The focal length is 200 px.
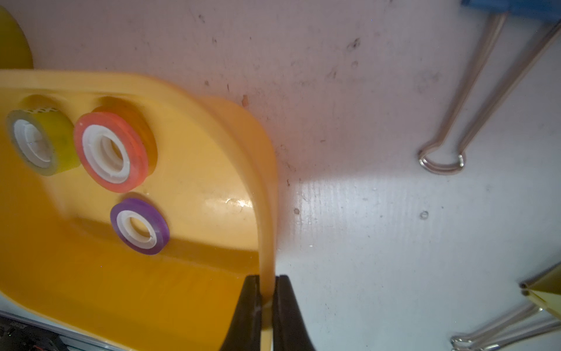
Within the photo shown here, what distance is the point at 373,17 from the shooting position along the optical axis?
0.304 ft

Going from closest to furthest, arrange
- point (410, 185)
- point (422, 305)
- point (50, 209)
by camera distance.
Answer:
point (410, 185), point (422, 305), point (50, 209)

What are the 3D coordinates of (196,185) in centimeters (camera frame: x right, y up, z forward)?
(-5.8, -0.7, 14.9)

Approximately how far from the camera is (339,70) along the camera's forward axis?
0.341 ft

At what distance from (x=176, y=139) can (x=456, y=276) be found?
210 millimetres

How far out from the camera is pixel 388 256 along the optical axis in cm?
13.8

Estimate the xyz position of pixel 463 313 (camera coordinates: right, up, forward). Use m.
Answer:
(0.136, -0.092, 0.140)

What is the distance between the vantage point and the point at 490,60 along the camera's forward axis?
0.088 meters

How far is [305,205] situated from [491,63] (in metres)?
0.113

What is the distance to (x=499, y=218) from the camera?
0.367 feet

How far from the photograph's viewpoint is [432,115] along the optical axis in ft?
0.332

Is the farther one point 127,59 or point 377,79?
point 127,59

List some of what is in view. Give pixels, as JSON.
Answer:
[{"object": "glossy yellow-orange plastic storage box", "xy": [264, 182]}]

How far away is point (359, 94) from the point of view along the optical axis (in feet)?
0.347

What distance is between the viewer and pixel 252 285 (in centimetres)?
8.4

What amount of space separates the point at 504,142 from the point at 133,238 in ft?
0.868

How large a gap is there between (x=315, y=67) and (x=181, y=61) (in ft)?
0.271
